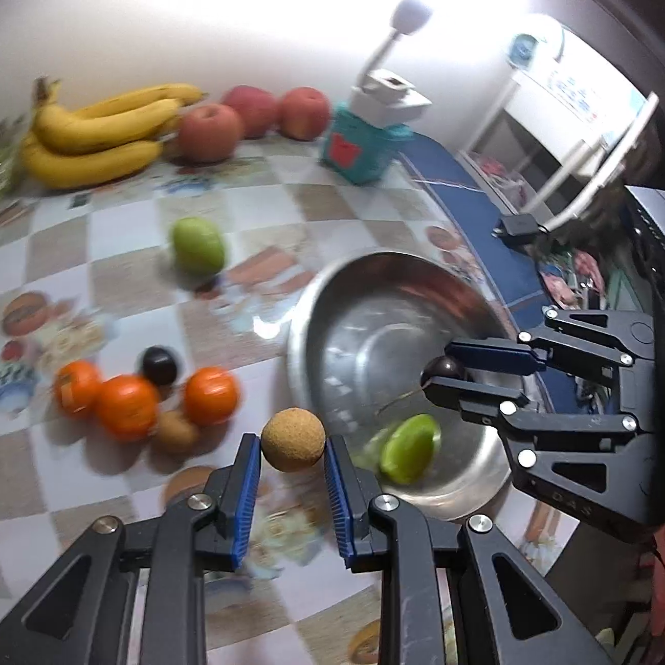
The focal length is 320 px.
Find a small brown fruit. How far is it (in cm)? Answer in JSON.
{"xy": [292, 439], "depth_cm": 11.4}
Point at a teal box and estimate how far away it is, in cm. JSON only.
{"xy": [360, 151], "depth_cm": 29.4}
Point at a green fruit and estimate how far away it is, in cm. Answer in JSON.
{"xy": [412, 446], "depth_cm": 19.6}
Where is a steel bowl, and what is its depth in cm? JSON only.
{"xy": [369, 322], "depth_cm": 26.3}
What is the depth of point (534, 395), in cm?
28.9
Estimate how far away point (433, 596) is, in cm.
4.5
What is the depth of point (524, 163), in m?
0.589
